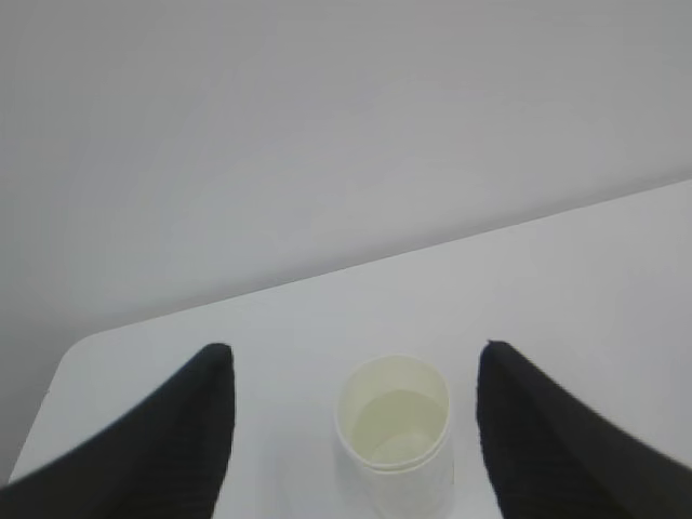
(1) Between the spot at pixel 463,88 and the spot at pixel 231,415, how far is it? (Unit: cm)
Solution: 41.5 cm.
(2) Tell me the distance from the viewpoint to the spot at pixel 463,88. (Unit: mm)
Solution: 470 mm.
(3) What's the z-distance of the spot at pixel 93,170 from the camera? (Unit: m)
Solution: 0.468 m.
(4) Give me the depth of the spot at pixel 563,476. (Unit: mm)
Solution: 77 mm.
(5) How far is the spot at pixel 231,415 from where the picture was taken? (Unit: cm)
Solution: 11.6 cm.
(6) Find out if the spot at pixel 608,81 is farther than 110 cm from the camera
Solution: No.
